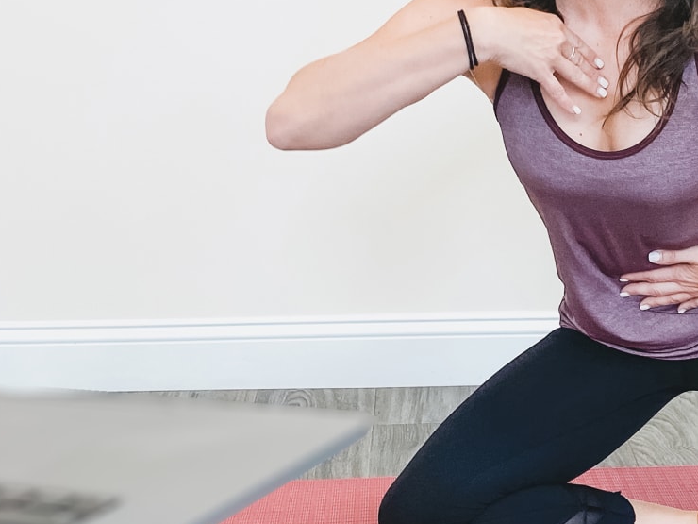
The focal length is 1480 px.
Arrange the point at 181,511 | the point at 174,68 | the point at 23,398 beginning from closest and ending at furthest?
the point at 181,511 < the point at 23,398 < the point at 174,68

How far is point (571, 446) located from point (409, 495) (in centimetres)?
20

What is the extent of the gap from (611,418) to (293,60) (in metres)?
1.09

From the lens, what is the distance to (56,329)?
2.76 meters

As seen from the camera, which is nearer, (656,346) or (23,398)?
(23,398)

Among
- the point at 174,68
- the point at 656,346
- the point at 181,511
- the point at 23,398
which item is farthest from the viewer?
the point at 174,68

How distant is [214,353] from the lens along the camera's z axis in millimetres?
2734

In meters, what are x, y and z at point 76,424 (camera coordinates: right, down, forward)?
(-0.09, 0.06, 0.55)

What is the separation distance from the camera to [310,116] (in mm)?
1664

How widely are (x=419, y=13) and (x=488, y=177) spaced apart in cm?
90

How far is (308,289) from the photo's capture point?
107 inches

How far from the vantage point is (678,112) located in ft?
5.33

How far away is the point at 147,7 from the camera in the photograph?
264 centimetres

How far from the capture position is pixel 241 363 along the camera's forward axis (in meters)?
2.74

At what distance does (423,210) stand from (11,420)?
6.90 ft

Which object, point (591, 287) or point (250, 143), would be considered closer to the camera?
point (591, 287)

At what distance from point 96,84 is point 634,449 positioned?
1137 millimetres

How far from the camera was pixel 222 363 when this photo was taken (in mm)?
2741

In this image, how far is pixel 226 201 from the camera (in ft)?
8.83

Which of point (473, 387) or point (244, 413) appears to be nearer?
point (244, 413)

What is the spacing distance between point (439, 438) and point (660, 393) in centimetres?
27

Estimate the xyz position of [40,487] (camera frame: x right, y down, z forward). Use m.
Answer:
(-0.10, 0.07, 0.50)

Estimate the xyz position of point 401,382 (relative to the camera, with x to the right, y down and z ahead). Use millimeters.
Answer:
(97, 217, 2706)
